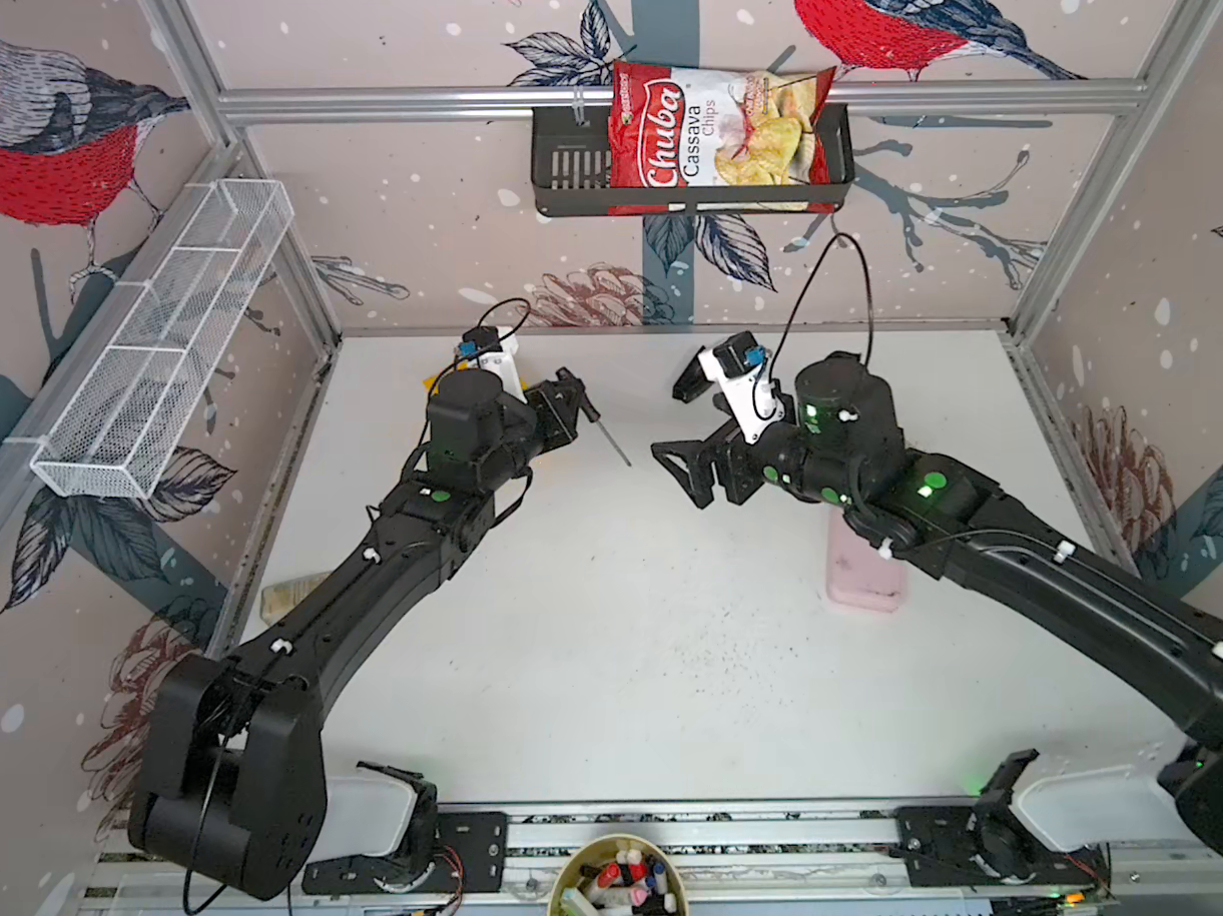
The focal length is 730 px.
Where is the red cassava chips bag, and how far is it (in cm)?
(725, 127), 88.5 cm
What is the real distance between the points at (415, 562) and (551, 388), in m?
0.244
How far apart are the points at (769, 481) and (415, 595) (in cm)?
30.9
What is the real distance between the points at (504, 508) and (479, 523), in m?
0.080
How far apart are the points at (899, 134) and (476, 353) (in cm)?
68.7
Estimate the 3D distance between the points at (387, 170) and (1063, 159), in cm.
96.9
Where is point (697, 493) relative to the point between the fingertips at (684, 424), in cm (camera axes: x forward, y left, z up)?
-8.5, -0.6, -5.7
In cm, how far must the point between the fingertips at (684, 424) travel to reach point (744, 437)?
10.7
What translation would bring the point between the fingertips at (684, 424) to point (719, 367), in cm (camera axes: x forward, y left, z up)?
-9.8, -2.4, 5.4
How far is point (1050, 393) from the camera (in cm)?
120.2
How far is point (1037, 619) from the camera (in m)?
0.498
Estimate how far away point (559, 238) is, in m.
1.154
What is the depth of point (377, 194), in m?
1.080
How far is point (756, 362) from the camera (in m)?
0.616
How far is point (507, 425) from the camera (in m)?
0.716
